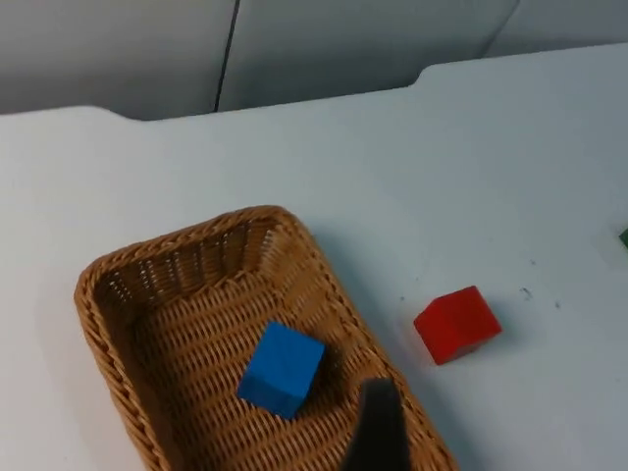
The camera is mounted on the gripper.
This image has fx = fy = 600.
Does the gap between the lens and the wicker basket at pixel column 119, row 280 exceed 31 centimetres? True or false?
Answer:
true
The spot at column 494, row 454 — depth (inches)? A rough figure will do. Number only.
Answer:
21
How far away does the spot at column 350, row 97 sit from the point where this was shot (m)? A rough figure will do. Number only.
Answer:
0.73
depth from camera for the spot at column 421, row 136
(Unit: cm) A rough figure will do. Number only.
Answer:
73
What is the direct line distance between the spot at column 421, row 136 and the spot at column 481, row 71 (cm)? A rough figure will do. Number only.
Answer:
18
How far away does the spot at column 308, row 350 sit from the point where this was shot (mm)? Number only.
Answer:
473
